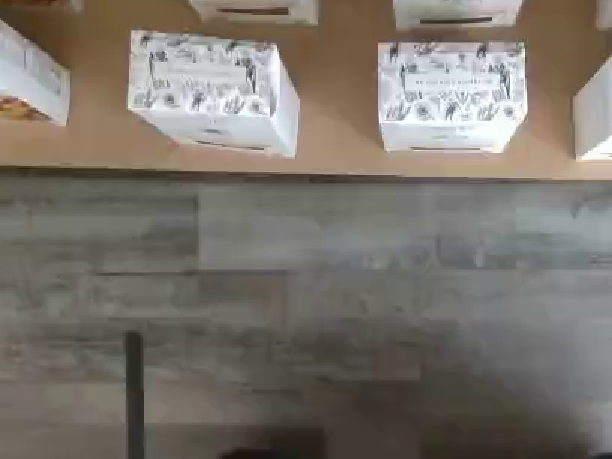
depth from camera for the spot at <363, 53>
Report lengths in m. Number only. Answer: 0.917
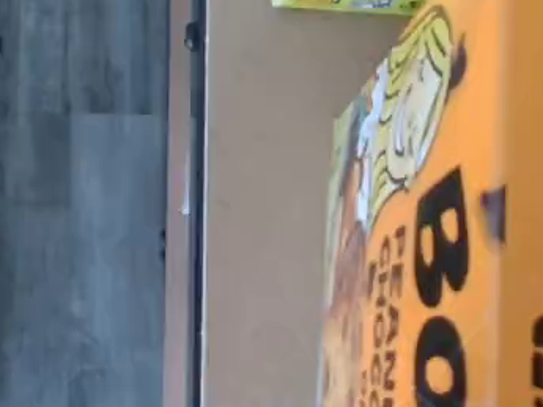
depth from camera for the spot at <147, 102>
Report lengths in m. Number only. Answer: 1.001
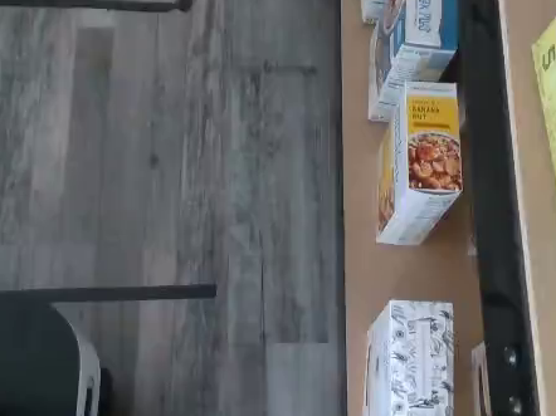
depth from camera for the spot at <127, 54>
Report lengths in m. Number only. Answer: 1.096
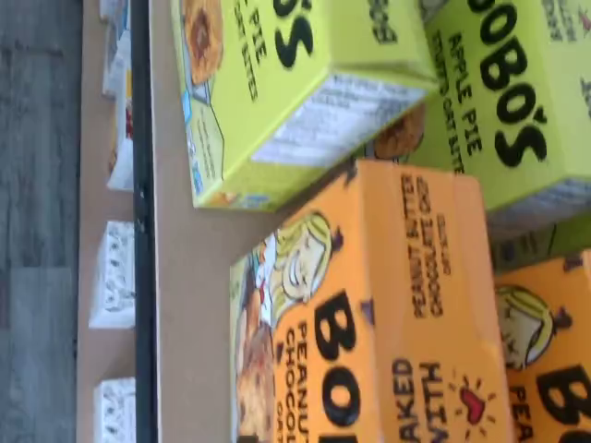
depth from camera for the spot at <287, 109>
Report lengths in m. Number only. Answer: 0.210
